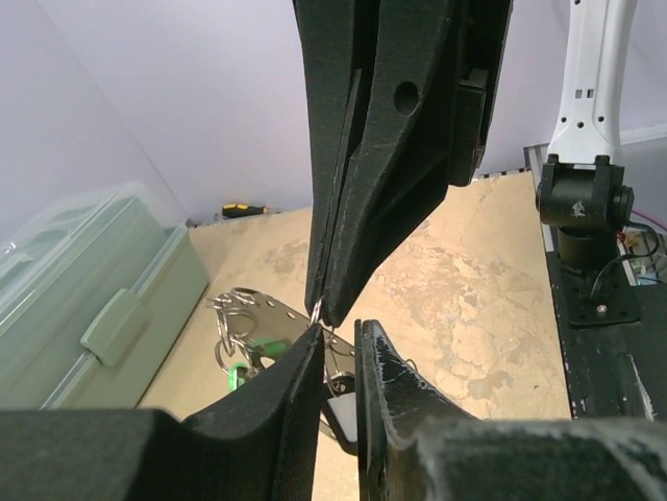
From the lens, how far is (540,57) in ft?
2.128

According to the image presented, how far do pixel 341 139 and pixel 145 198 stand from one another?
0.632 metres

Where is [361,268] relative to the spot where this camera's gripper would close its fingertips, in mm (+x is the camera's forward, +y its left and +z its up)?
(11, -6, 19)

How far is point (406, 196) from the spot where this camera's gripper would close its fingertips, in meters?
0.059

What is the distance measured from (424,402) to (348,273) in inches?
2.93

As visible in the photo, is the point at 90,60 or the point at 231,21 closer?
the point at 231,21

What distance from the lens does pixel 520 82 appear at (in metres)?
0.680

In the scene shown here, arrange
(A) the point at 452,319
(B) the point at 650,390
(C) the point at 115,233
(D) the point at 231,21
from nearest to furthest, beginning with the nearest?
(B) the point at 650,390 → (A) the point at 452,319 → (C) the point at 115,233 → (D) the point at 231,21

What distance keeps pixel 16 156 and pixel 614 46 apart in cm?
81.5

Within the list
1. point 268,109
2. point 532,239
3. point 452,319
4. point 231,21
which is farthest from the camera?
point 268,109

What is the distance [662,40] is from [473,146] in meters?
0.638

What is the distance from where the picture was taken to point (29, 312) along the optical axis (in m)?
0.524

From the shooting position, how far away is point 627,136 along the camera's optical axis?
0.670 m

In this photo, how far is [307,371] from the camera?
0.332ft

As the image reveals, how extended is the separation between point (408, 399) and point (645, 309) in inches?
18.93

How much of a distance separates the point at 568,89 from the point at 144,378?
63.2 centimetres

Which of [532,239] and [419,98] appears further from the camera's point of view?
[532,239]

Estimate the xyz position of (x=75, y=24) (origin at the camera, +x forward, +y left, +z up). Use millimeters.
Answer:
(802, 440, 387)

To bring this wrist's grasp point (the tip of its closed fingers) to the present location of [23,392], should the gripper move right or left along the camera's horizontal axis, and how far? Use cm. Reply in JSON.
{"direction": "left", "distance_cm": 33.8}

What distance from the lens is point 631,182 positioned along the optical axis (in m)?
0.593

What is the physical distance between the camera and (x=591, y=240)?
45.4 cm

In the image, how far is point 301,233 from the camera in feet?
2.688

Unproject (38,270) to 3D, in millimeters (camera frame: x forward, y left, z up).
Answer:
(558, 350, -24)

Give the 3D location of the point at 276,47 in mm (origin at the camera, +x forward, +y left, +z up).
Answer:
(740, 91, 330)

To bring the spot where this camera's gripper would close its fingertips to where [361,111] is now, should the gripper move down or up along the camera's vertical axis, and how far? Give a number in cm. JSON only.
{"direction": "up", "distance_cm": 7.0}

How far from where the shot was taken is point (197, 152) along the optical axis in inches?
36.64

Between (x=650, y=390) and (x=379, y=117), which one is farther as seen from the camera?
(x=650, y=390)
